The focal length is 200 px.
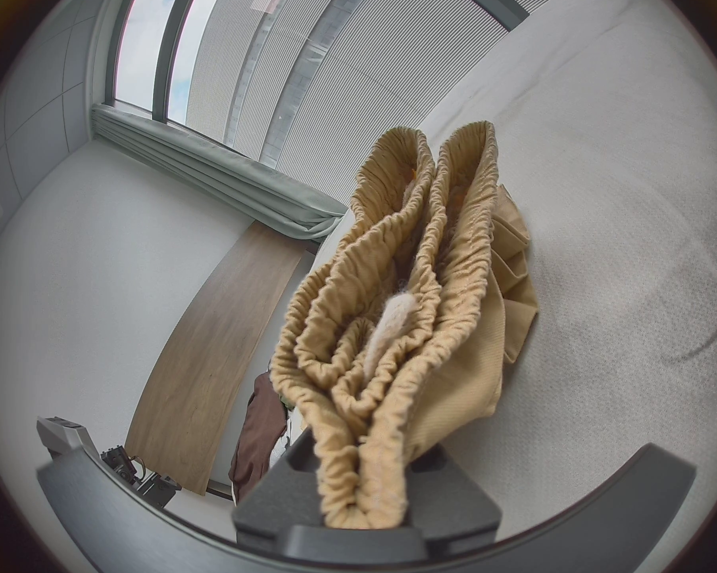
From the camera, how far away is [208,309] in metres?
0.855

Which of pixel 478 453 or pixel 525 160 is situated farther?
pixel 525 160

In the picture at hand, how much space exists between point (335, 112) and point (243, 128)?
57.8cm

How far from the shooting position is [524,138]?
0.433 feet

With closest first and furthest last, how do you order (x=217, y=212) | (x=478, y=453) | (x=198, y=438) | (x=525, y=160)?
(x=478, y=453) → (x=525, y=160) → (x=198, y=438) → (x=217, y=212)

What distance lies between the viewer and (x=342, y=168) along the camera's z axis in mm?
1040

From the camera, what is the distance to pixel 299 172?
3.619 ft

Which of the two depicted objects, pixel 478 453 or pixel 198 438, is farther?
pixel 198 438

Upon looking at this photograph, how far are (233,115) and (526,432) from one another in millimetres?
1530

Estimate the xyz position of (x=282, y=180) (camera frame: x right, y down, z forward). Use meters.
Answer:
(-0.435, -0.601, 1.059)

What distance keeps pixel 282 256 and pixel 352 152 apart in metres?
0.706

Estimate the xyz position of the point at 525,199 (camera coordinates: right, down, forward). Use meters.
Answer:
(0.120, -0.063, 0.115)

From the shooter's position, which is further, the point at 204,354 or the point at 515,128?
the point at 204,354

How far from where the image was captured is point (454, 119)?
0.330 meters

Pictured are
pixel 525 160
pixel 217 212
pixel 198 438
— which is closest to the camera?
pixel 525 160

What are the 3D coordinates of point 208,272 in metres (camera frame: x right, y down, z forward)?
(-0.800, -0.073, 0.957)

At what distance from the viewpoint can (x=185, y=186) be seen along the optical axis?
1.082 m

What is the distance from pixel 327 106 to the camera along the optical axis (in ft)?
2.590

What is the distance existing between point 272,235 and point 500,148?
1274mm

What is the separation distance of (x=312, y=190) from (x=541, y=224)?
1213 millimetres

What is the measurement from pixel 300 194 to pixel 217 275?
0.636 metres

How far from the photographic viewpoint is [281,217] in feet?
3.747

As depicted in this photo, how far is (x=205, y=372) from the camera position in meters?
0.727
